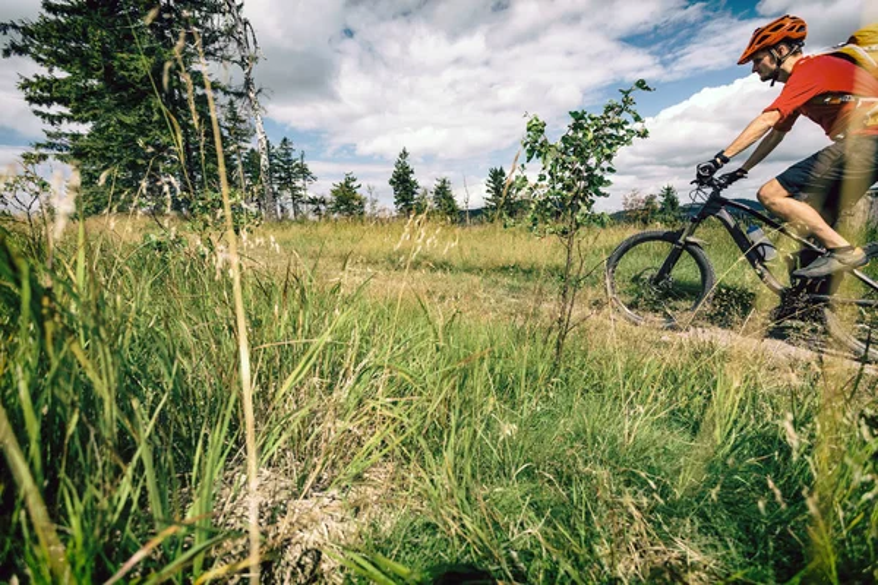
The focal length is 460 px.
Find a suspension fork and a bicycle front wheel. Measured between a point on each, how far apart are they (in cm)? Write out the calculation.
Suspension fork: at (675, 252), depth ≈ 270.4 cm
Bicycle front wheel: at (653, 290), depth ≈ 280.5 cm
Offset in the image plane ≈ 23.8 cm
Depth offset = 280.5 - 270.4 = 10.1 cm
Total distance = sqrt(offset in the image plane^2 + depth offset^2) = sqrt(23.8^2 + 10.1^2) = 25.9 cm
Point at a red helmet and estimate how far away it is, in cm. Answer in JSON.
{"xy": [774, 35], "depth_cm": 227.8}
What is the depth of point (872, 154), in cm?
211.6
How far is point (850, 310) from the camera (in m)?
2.414
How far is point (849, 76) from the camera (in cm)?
206.4
